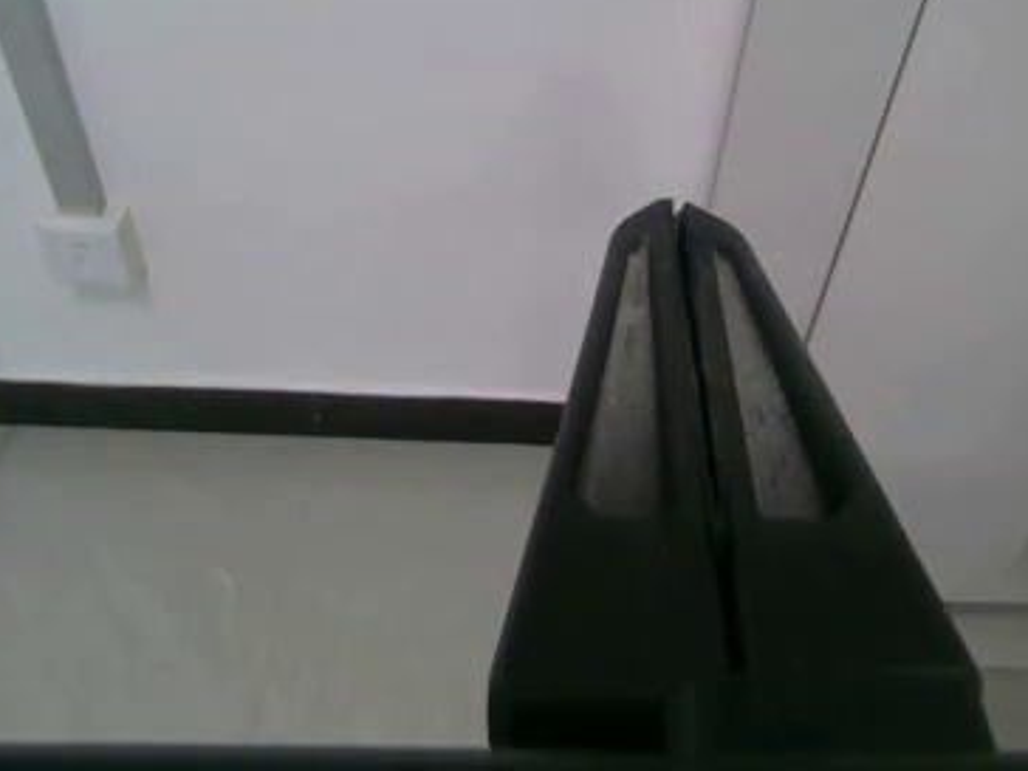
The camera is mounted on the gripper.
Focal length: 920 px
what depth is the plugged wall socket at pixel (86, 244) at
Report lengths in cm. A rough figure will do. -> approximately 87 cm
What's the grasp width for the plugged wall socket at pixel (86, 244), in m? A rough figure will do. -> approximately 0.09 m
